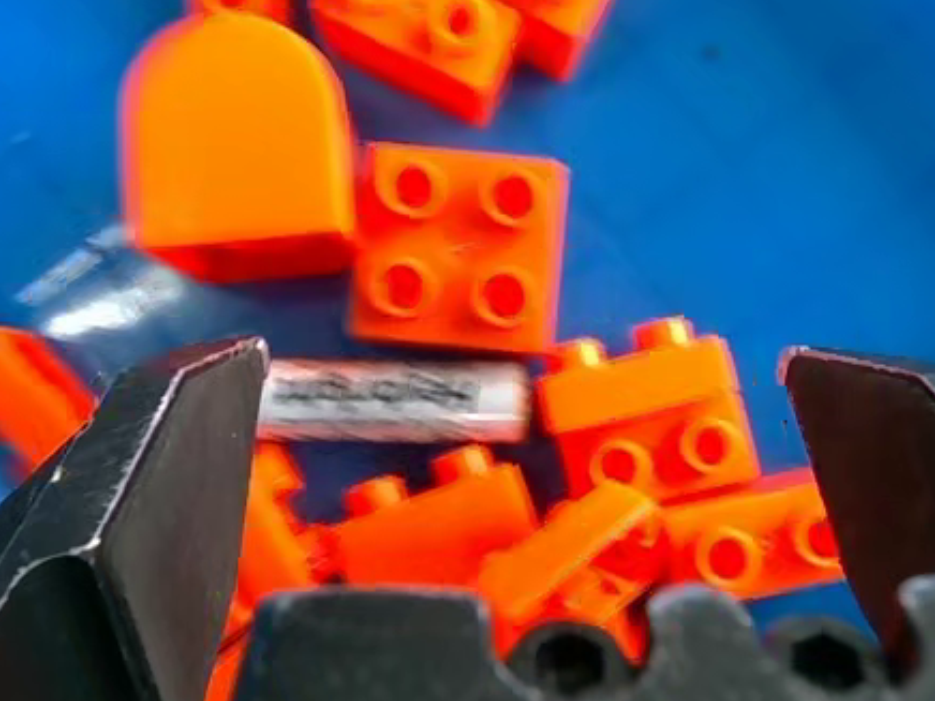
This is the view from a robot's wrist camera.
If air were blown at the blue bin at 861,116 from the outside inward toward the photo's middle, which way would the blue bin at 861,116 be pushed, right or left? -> Left.
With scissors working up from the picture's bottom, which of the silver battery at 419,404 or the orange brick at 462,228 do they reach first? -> The silver battery.
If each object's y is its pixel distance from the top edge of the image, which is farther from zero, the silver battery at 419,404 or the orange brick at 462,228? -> The silver battery.
